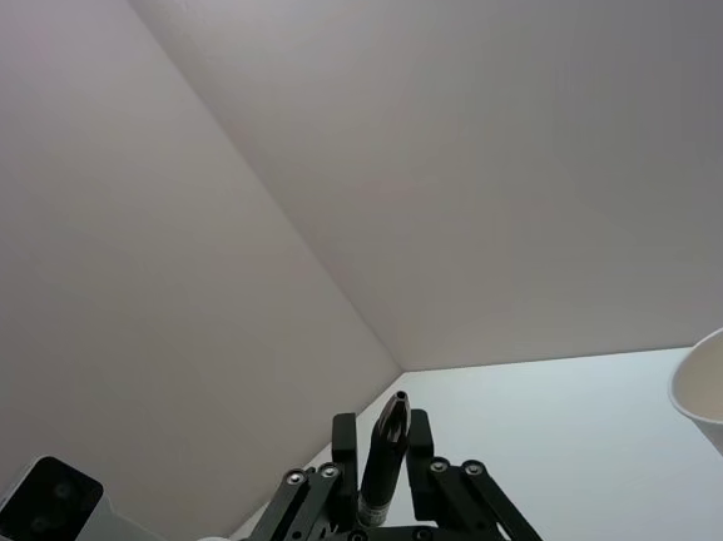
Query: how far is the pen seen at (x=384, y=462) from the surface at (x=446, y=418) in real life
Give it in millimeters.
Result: 525 millimeters.
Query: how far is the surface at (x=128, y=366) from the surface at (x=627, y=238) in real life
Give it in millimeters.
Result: 662 millimeters.
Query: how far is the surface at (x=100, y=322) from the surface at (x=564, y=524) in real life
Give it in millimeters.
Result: 638 millimeters.
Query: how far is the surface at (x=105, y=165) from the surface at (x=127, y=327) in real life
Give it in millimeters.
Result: 244 millimeters.
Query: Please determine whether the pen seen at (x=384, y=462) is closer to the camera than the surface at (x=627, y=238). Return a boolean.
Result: True
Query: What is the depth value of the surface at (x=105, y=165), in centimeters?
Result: 74.3 centimeters.
